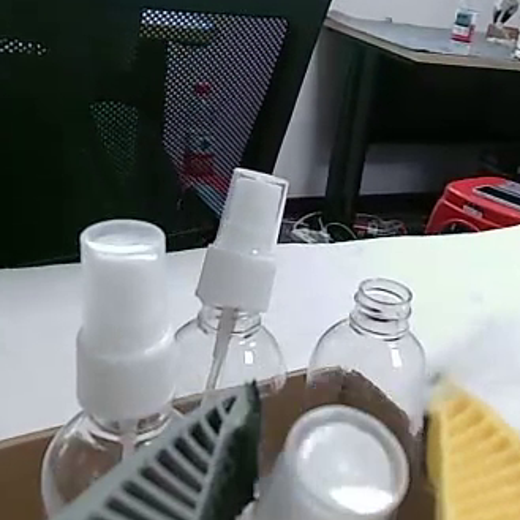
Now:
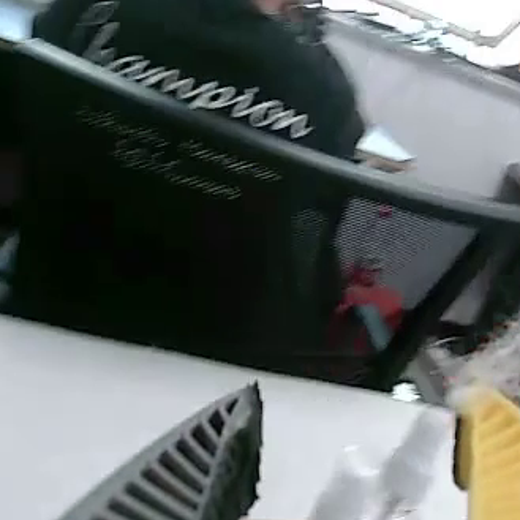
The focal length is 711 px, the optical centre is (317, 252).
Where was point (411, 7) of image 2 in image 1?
out of view
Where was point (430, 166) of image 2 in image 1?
hidden
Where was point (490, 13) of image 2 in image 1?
out of view
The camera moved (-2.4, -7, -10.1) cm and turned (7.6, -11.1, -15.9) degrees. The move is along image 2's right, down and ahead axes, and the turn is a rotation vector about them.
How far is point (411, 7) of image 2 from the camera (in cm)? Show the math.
Same point in image 1: out of view, so can't triangulate
Depth: about 212.7 cm
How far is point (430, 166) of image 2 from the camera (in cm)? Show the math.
Same point in image 1: hidden, so can't triangulate
Depth: about 229.0 cm
